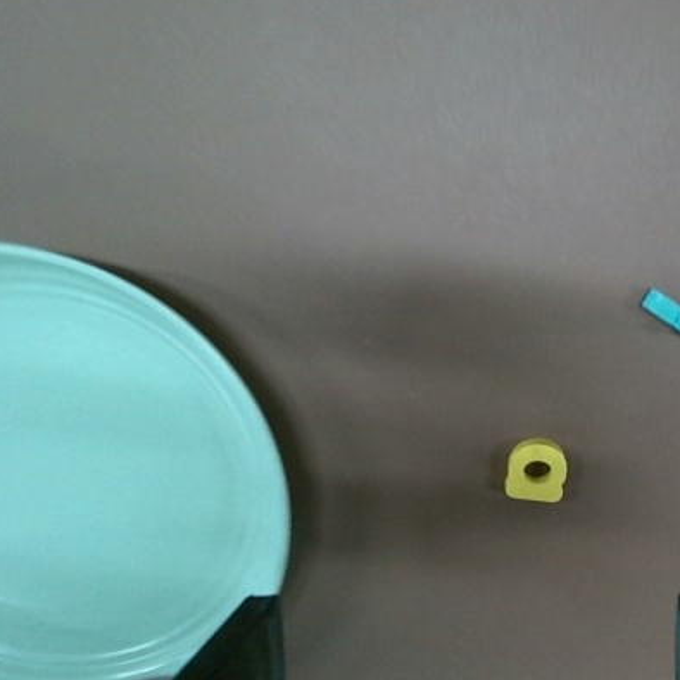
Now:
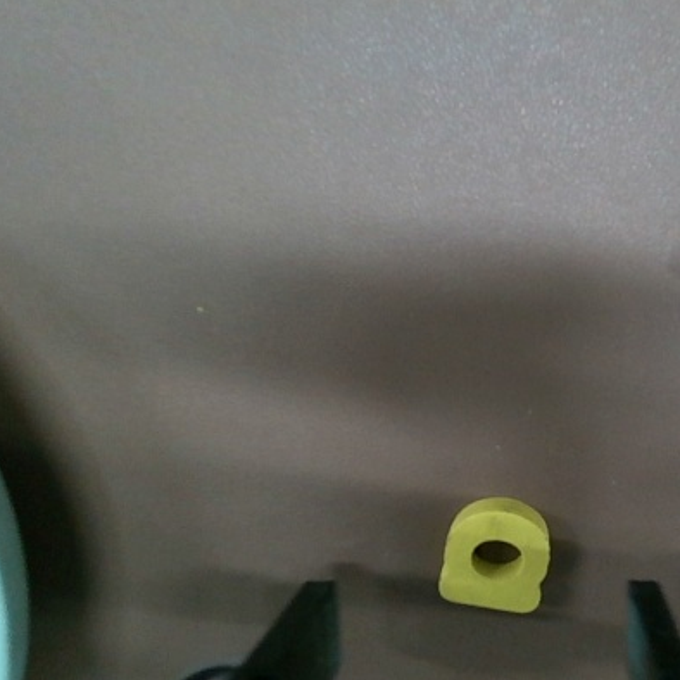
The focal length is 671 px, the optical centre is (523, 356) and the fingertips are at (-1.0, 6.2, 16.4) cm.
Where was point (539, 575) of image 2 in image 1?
[561, 480]
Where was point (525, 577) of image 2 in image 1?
[554, 482]
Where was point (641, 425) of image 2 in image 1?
[613, 392]
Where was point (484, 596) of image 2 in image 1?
[531, 493]
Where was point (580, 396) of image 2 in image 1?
[578, 377]
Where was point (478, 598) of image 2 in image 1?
[528, 495]
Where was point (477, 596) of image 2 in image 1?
[527, 494]
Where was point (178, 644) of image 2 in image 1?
[360, 527]
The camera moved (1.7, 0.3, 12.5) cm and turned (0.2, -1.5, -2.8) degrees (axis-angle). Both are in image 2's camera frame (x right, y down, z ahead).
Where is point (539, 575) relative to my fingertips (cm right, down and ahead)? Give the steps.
Match in image 1: (561, 480)
Lens distortion: small
Without the rotation = (561, 480) rotated by (-0.2, 1.5, 2.8) degrees = (572, 485)
Parallax in y = 485 - 575 = -90 px
Pixels from centre = 485 - 356 = 129 px
Depth = (focal length · move down - pixels from centre · move ahead) / parallax = (671 · 0.3 - 129 · 12.5) / (-90) = (201.3 - 1612.5) / (-90) = -1411.2 / (-90) = 15.7 cm
Right of the camera = (x - centre x) · depth / focal length = (539 - 523) · 15.7 / 671 = 0.4 cm
Down from the camera = (y - centre y) · depth / focal length = (575 - 356) · 15.7 / 671 = 5.1 cm
From the fingertips = (right, down, depth) - fingertips = (0.4, 5.1, 15.7) - (-1.0, 6.2, 16.4) = (1.4, -1.1, -0.7) cm
Between the fingers? maybe
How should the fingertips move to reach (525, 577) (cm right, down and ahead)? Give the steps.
Match in image 1: (554, 482)
Lens distortion: small
Without the rotation = (554, 482) rotated by (-0.2, 1.5, 2.8) degrees = (565, 486)
Parallax in y = 486 - 577 = -91 px
Pixels from centre = 486 - 356 = 130 px
Depth = (focal length · move down - pixels from centre · move ahead) / parallax = (671 · 0.3 - 130 · 12.5) / (-91) = (201.3 - 1625) / (-91) = -1423.7 / (-91) = 15.6 cm
Right of the camera = (x - centre x) · depth / focal length = (525 - 523) · 15.6 / 671 = 0.0 cm
Down from the camera = (y - centre y) · depth / focal length = (577 - 356) · 15.6 / 671 = 5.1 cm
From the fingertips = (right, down, depth) - fingertips = (0.0, 5.1, 15.6) - (-1.0, 6.2, 16.4) = (1.0, -1.1, -0.8) cm
Between the fingers? maybe
